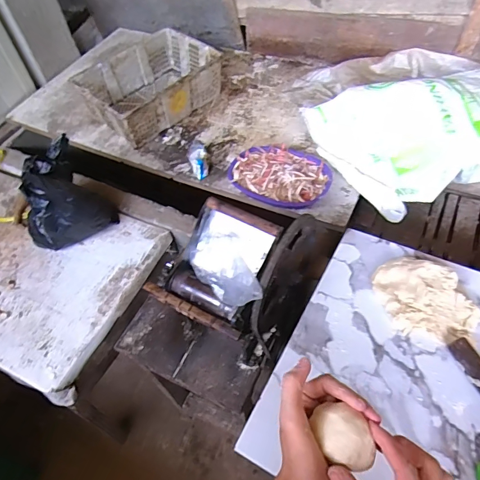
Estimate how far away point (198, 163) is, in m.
1.274
